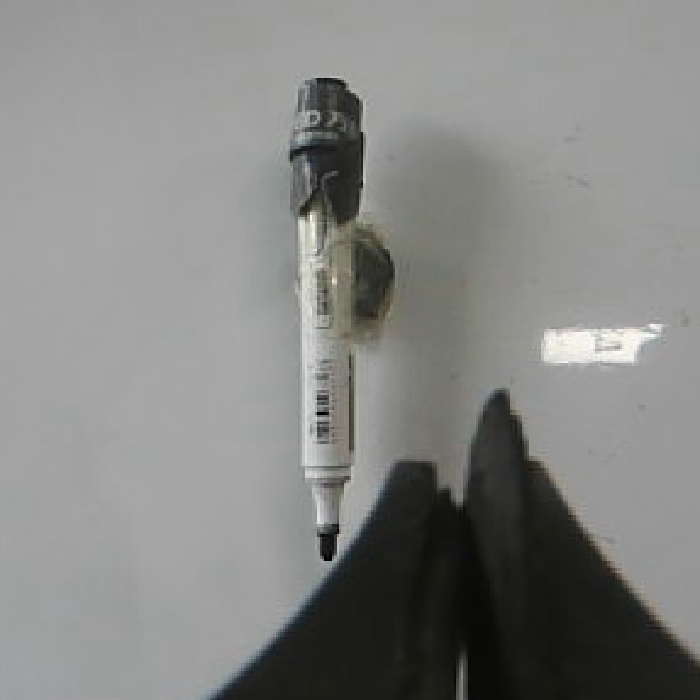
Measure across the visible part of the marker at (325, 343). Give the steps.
Real size ~ 13.5 cm
Edge pixels: (325, 79), (325, 557)
Size in pixels = 557 - 79 = 478 px
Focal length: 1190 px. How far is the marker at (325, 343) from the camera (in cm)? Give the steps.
Distance from the camera = focal length * real size / size in pixels = 1190 * 13.5 / 478 = 33.6 cm
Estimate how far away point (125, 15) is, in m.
0.38
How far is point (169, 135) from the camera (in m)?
0.37
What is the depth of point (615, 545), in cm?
35.3
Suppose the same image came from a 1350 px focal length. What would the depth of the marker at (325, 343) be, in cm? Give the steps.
Distance from the camera = focal length * real size / size in pixels = 1350 * 13.5 / 478 = 38.1 cm
